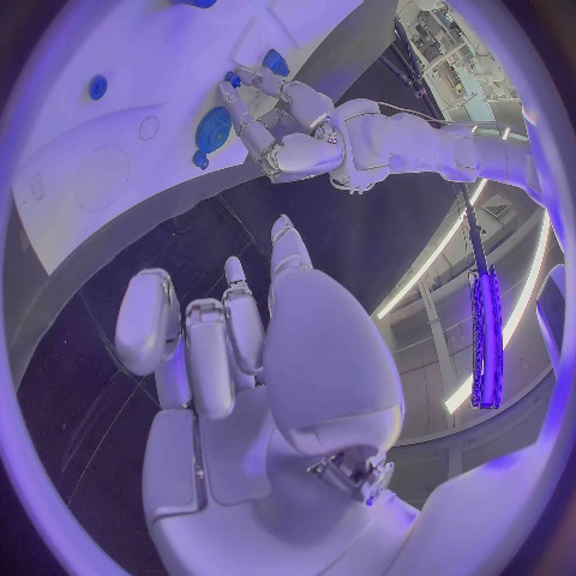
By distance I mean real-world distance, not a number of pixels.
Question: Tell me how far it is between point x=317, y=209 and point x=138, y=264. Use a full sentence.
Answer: The distance from point x=317, y=209 to point x=138, y=264 is 87.3 cm.

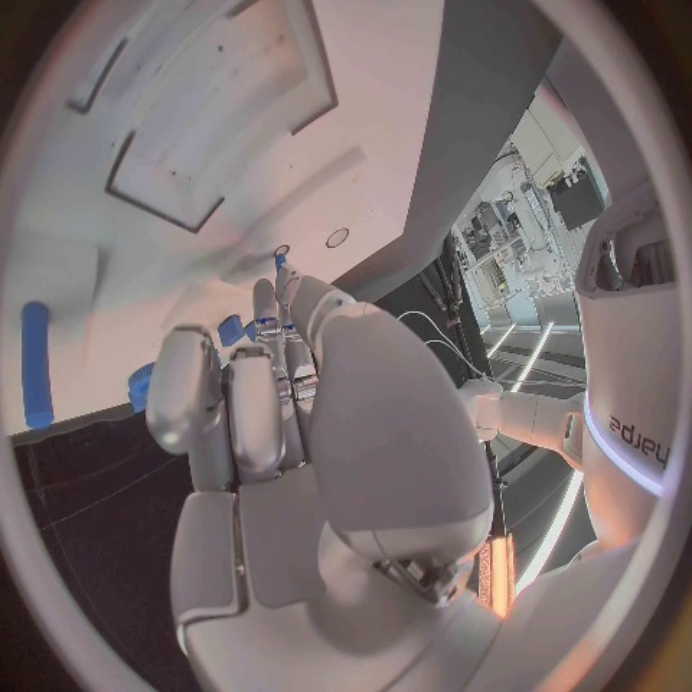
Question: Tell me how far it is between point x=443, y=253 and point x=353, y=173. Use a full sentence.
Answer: The distance from point x=443, y=253 to point x=353, y=173 is 67.1 cm.

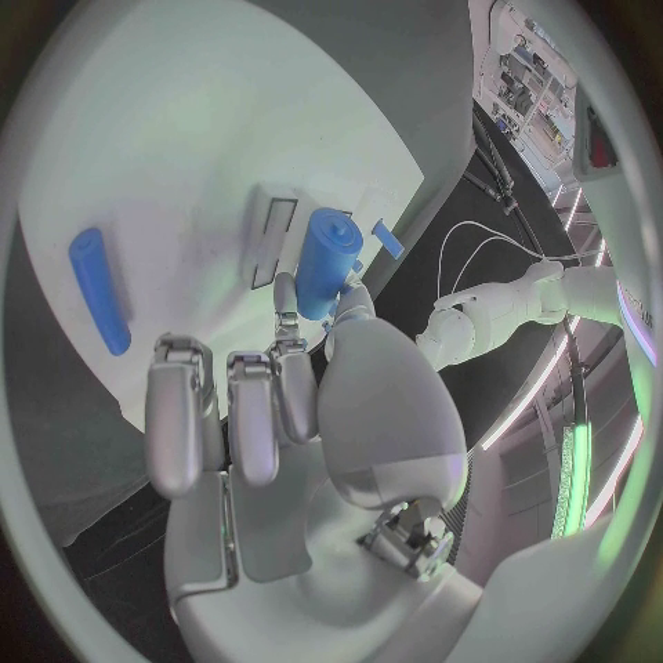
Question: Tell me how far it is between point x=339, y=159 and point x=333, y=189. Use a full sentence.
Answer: The distance from point x=339, y=159 to point x=333, y=189 is 2.1 cm.

